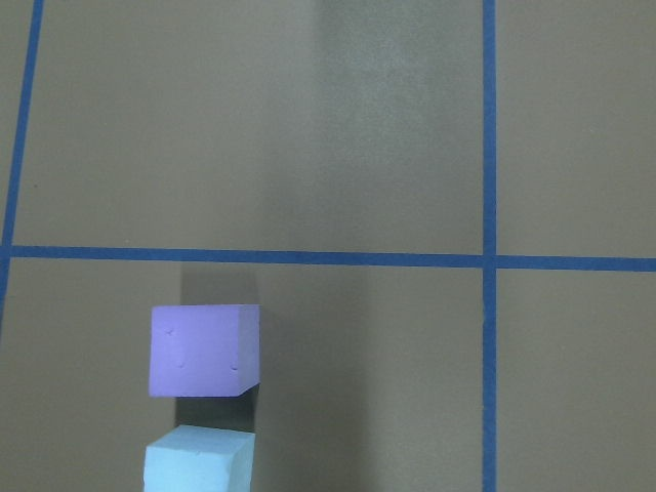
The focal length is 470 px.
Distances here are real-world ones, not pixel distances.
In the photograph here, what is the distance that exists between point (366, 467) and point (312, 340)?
10.2 cm

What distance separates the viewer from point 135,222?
0.398 m

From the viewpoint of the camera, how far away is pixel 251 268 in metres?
0.383

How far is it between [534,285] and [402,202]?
0.118m

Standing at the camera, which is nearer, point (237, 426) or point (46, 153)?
point (237, 426)

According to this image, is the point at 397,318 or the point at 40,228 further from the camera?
the point at 40,228

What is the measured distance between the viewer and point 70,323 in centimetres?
39.2

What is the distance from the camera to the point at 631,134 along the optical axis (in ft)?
1.200

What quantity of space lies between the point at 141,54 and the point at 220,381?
0.957ft

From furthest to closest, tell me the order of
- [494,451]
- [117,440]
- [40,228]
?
[40,228], [117,440], [494,451]

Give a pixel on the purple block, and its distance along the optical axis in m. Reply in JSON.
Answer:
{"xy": [204, 351], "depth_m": 0.317}

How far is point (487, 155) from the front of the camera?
1.230 ft

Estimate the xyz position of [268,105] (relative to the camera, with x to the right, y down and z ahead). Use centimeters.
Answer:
(-4.9, -11.8, 39.9)

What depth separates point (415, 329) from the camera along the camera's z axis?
1.195 ft

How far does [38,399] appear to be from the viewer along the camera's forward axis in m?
0.386

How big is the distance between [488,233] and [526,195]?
0.042 m

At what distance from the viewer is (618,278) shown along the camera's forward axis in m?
0.355

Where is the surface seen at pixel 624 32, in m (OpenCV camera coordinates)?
(0.237, -0.169, 0.375)
